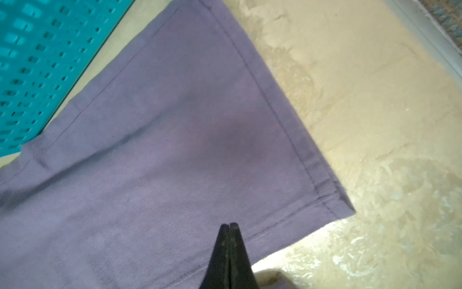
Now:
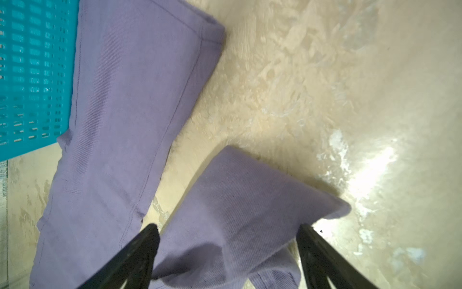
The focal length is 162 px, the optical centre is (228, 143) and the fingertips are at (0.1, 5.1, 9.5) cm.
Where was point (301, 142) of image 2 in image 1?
out of view
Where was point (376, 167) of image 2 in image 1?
out of view
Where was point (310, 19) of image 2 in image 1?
[412, 205]
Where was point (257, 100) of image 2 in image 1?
[332, 246]
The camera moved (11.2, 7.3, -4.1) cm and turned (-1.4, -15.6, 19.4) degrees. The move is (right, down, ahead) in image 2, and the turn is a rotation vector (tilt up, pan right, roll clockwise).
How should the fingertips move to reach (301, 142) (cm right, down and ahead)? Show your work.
In image 1: out of view, so can't triangulate
Depth ≈ 13.5 cm
Right of the camera = (x - centre x) × depth / focal length = (301 - 228) × 13.5 / 162 = 6.1 cm
Down from the camera = (y - centre y) × depth / focal length = (142 - 143) × 13.5 / 162 = -0.1 cm
From the fingertips = (right, down, depth) - fingertips = (6.1, -0.1, 13.5) - (0.1, 5.1, 9.5) = (6.0, -5.2, 4.0) cm
Between the fingers? no
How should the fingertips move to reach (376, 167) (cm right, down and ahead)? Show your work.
In image 1: out of view, so can't triangulate
Depth ≈ 11.7 cm
Right of the camera = (x - centre x) × depth / focal length = (376 - 228) × 11.7 / 162 = 10.7 cm
Down from the camera = (y - centre y) × depth / focal length = (167 - 143) × 11.7 / 162 = 1.7 cm
From the fingertips = (right, down, depth) - fingertips = (10.7, 1.7, 11.7) - (0.1, 5.1, 9.5) = (10.6, -3.4, 2.2) cm
Between the fingers? no
